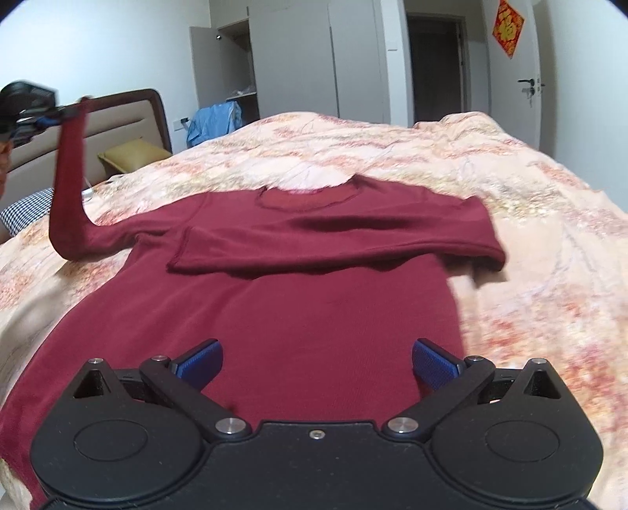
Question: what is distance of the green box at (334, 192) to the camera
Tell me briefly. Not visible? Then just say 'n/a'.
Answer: n/a

Question: In this image, is the point at (187, 72) over 500 centimetres away from the camera? True or false?
Answer: false

Question: Camera-to-dark red sweater at (298, 297) range? Tell me briefly. Not visible? Then just say 'n/a'.
Answer: 24 centimetres.

Question: Does the photo show an open wardrobe? True or false?
Answer: true

Question: What distance separates the point at (178, 269) from the camera? Tell me briefly.
Answer: Roughly 29 centimetres from the viewpoint.

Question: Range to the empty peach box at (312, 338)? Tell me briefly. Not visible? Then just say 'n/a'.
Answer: n/a

Question: Give a pixel on the olive cushion, and its distance along the optical axis in cm. Not visible? Then just say 'n/a'.
Answer: (131, 155), 142 centimetres

